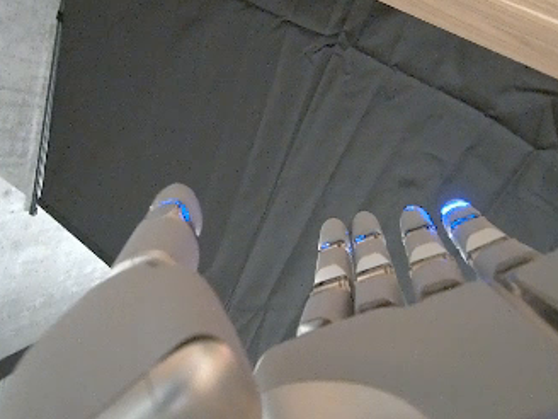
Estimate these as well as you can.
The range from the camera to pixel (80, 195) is 112.5 cm.
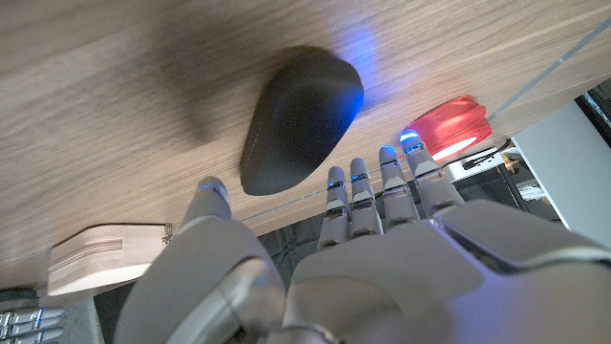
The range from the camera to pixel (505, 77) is 24.6 cm.
